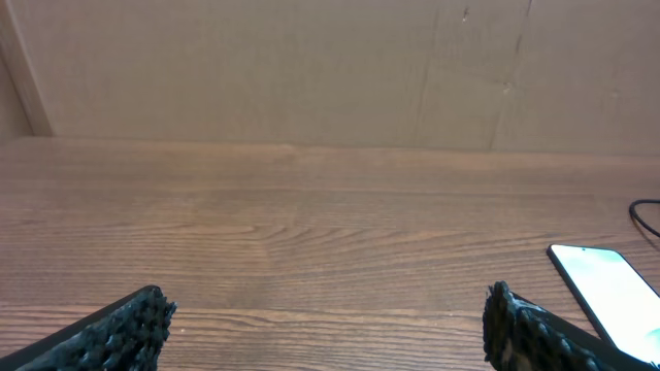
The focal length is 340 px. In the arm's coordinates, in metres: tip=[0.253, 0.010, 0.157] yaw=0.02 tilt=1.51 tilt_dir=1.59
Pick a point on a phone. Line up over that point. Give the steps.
Phone: at (615, 295)
Spot straight below the gripper: below the picture
Gap right in the picture ≈ 0.281 m
Gap up in the picture ≈ 0.157 m
Picture right, in the arm's axes = (cos(yaw), sin(yaw)) = (cos(0.02), sin(0.02)) = (1.000, 0.020)
Picture up, in the arm's axes = (-sin(yaw), cos(yaw)) = (-0.020, 1.000)
Move = gap right * picture right + gap up * picture up = 0.281 * (1.000, 0.020) + 0.157 * (-0.020, 1.000) = (0.278, 0.163) m
New position = tip + move = (0.253, 0.010) + (0.278, 0.163) = (0.531, 0.173) m
Distance to move = sqrt(0.278^2 + 0.163^2) = 0.322 m
Lined up to begin with (within 0.02 m)? 0.322 >= 0.02, so no
